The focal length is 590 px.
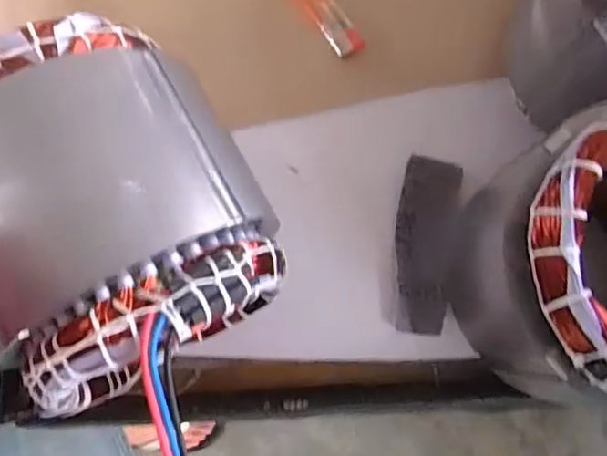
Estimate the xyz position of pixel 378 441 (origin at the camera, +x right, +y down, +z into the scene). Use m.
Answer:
(0.166, 0.472, 1.304)

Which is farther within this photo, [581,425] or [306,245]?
[581,425]

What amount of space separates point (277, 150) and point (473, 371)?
200mm

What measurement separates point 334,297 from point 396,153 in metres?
0.110

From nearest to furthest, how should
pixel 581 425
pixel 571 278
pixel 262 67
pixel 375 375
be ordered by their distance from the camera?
pixel 571 278, pixel 375 375, pixel 262 67, pixel 581 425

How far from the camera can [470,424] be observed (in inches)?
50.07

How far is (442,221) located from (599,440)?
3.146 ft

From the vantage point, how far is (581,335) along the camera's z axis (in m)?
0.250

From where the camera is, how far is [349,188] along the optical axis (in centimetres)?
41.5

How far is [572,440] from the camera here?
116.2 centimetres

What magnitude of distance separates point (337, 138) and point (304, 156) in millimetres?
27

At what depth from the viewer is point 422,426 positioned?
1.294 meters

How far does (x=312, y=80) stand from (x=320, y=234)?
130 mm

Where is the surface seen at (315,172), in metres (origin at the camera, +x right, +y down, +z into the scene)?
(0.009, -0.039, 0.417)

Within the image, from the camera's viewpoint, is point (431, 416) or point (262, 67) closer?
point (262, 67)

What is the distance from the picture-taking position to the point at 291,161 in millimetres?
418

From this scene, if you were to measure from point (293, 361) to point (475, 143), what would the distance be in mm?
197

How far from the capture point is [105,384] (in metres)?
0.339

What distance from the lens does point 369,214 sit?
41.2 centimetres

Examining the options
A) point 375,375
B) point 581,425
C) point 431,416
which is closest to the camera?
point 375,375

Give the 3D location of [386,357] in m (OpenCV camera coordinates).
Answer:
(0.055, 0.086, 0.393)

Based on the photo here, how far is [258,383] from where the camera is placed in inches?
15.40
